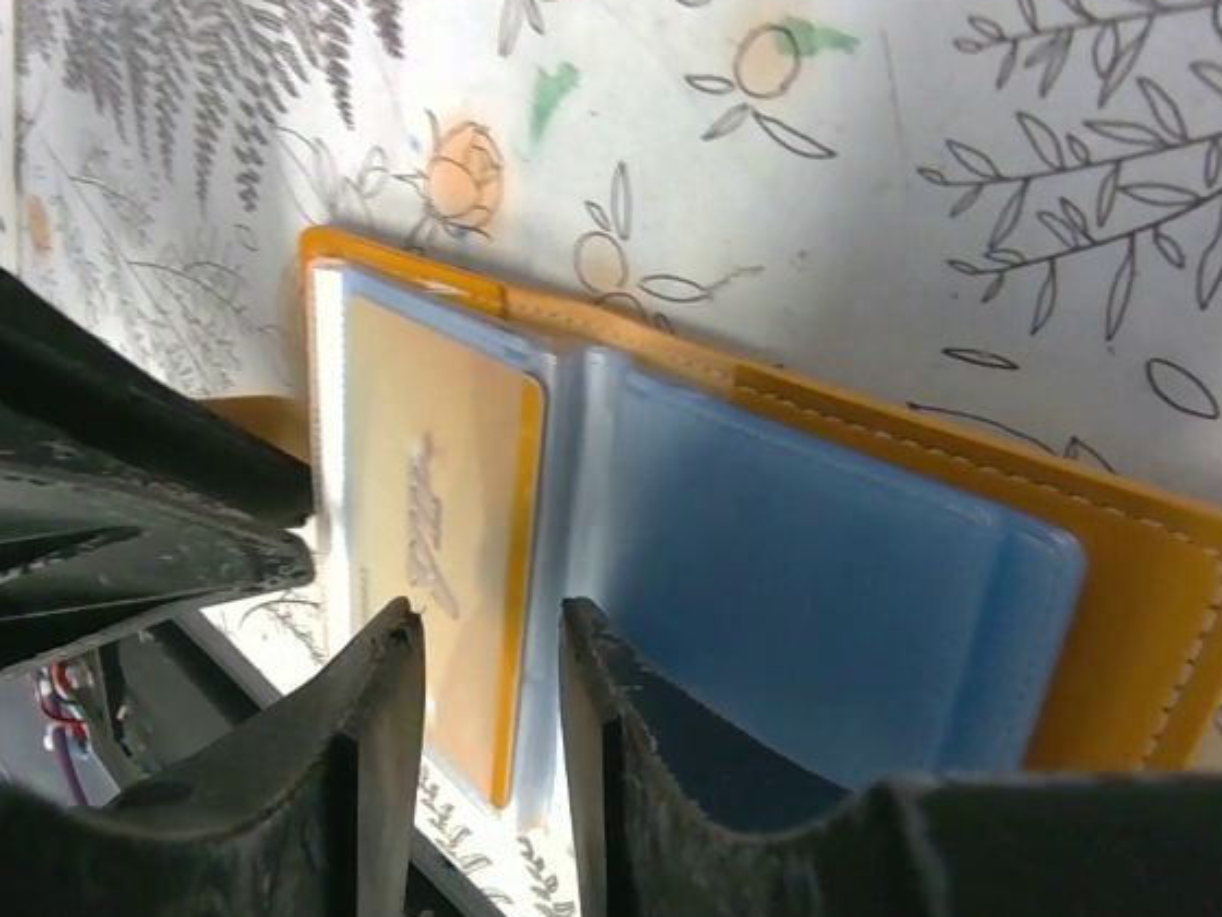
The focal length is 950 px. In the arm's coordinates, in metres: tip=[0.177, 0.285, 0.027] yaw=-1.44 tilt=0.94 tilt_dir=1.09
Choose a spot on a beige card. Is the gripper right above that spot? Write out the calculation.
Beige card: pixel (444, 413)
Spot straight below the gripper: (531, 600)
Offset right in the image: about -0.023 m
Offset up in the image: about 0.027 m
Image right, in the arm's axes = (cos(yaw), sin(yaw)) = (cos(-1.44), sin(-1.44)) = (0.130, -0.991)
Image up, in the arm's axes = (-sin(yaw), cos(yaw)) = (0.991, 0.130)
Move = offset right * image right + offset up * image up = -0.023 * (0.130, -0.991) + 0.027 * (0.991, 0.130) = (0.024, 0.026) m
Target = tip + move = (0.177, 0.285) + (0.024, 0.026) = (0.201, 0.311) m
Length of the move = sqrt(0.024^2 + 0.026^2) = 0.035 m
Lined up (within 0.02 m)? 0.035 >= 0.02, so no
